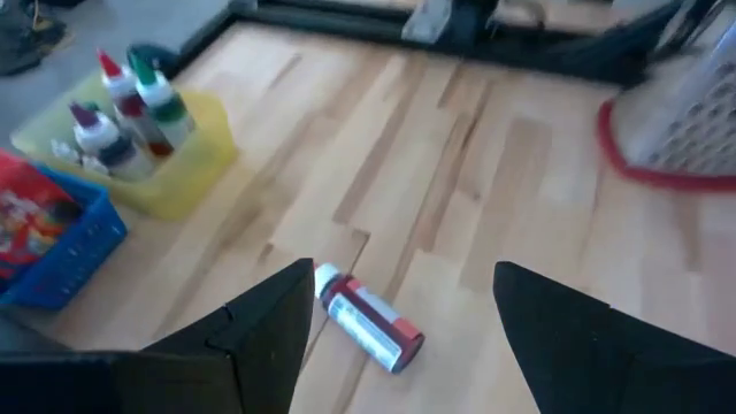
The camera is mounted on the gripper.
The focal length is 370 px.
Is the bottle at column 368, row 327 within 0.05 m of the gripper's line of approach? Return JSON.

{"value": false}

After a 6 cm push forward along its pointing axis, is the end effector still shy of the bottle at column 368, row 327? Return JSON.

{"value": true}

